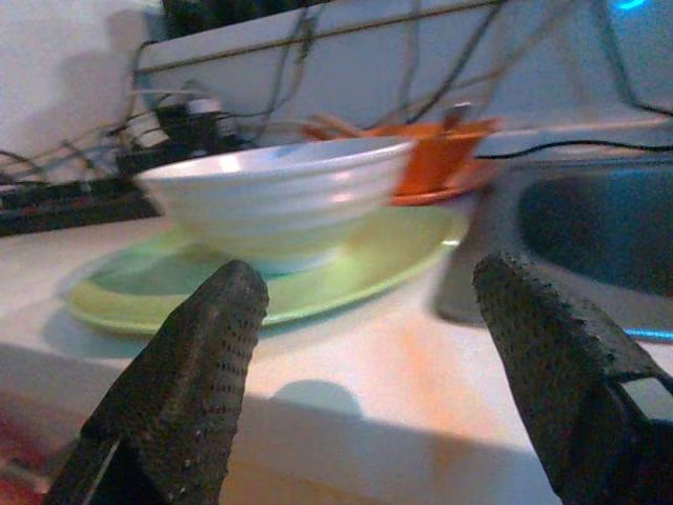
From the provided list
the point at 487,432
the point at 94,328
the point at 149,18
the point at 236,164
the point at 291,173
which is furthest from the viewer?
the point at 149,18

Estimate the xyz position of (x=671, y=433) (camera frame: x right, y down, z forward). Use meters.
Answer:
(0.042, 0.023, 0.053)

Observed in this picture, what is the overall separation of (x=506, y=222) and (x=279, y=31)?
499 mm

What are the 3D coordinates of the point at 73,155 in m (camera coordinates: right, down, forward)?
(-0.437, -0.157, 0.682)

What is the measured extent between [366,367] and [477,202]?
27.1cm

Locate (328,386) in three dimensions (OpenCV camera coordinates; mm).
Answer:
(-4, 50, 154)

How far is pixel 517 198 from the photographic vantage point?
1.295 ft

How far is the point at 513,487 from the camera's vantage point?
0.119 m

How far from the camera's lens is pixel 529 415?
0.079m

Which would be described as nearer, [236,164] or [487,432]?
[487,432]

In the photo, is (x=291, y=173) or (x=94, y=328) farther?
(x=94, y=328)

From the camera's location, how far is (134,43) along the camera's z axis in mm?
799

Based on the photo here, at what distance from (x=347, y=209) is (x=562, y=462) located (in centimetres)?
15.9

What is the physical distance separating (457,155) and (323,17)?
0.348 meters

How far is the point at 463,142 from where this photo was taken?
38.6cm

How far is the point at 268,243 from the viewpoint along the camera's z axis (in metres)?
0.211

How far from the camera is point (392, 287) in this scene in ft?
0.738

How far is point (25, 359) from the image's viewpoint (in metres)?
0.214

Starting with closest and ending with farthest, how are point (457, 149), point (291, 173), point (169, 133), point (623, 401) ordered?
1. point (623, 401)
2. point (291, 173)
3. point (457, 149)
4. point (169, 133)

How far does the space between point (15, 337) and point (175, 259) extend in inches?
3.74

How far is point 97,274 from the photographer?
0.885 ft

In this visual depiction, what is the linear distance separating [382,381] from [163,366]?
101 mm

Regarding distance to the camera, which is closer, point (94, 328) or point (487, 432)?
point (487, 432)
